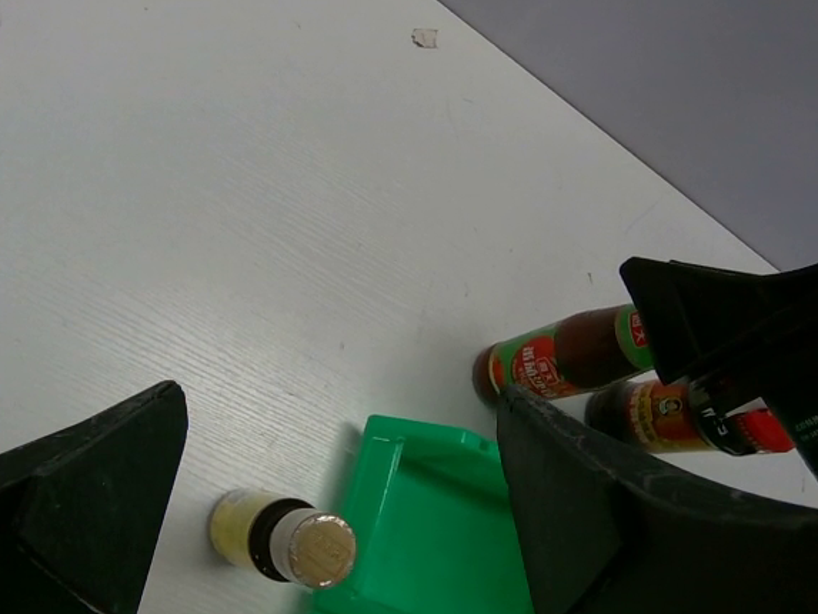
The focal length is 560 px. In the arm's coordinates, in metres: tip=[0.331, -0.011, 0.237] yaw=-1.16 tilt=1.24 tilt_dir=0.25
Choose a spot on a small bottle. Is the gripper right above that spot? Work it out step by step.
Small bottle: at (273, 534)
Spot straight below the gripper: (198, 464)
Error right in the picture: about 0.013 m
Error up in the picture: about -0.038 m
Picture right, in the arm's axes = (cos(yaw), sin(yaw)) = (cos(-1.16), sin(-1.16)) = (0.399, -0.917)
Picture up, in the arm's axes = (-sin(yaw), cos(yaw)) = (0.917, 0.399)
Move = error right * picture right + error up * picture up = 0.013 * (0.399, -0.917) + (-0.038) * (0.917, 0.399) = (-0.030, -0.027) m
New position = tip + move = (0.331, -0.011) + (-0.030, -0.027) = (0.301, -0.038) m
Length of the move = sqrt((-0.030)^2 + (-0.027)^2) = 0.040 m
Lined up (within 0.02 m)? 0.040 >= 0.02, so no
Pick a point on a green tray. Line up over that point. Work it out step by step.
Green tray: at (437, 587)
Spot straight below the gripper: (198, 464)
Error right in the picture: about 0.166 m
Error up in the picture: about -0.075 m
Picture right, in the arm's axes = (cos(yaw), sin(yaw)) = (cos(-1.16), sin(-1.16)) = (0.399, -0.917)
Picture up, in the arm's axes = (-sin(yaw), cos(yaw)) = (0.917, 0.399)
Move = error right * picture right + error up * picture up = 0.166 * (0.399, -0.917) + (-0.075) * (0.917, 0.399) = (-0.003, -0.182) m
New position = tip + move = (0.331, -0.011) + (-0.003, -0.182) = (0.328, -0.193) m
Length of the move = sqrt((-0.003)^2 + (-0.182)^2) = 0.182 m
Lined up to begin with (within 0.02 m)? 0.182 >= 0.02, so no
